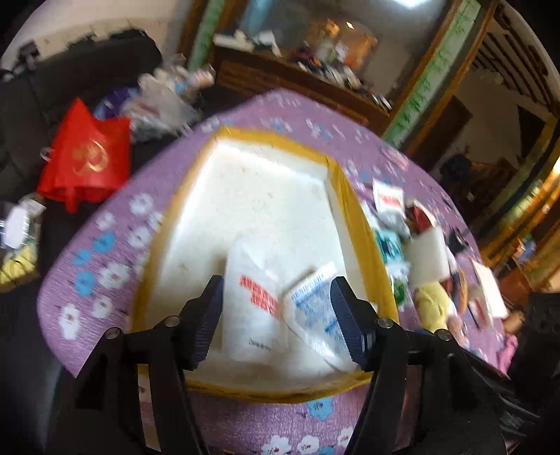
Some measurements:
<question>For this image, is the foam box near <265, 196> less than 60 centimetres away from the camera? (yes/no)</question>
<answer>yes</answer>
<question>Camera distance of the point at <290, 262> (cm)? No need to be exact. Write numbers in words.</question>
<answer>nineteen centimetres</answer>
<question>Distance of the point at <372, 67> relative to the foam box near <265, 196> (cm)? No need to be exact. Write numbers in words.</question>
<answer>one hundred forty-one centimetres</answer>
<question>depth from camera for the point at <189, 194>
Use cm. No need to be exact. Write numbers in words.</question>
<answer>nineteen centimetres</answer>
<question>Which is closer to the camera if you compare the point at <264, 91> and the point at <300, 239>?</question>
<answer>the point at <300, 239></answer>
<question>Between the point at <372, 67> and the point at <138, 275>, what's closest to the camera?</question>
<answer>the point at <138, 275></answer>
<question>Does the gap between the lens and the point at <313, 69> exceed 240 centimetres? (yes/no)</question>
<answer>no</answer>
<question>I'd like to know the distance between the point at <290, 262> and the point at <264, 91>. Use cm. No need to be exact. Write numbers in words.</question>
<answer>one hundred twenty-five centimetres</answer>
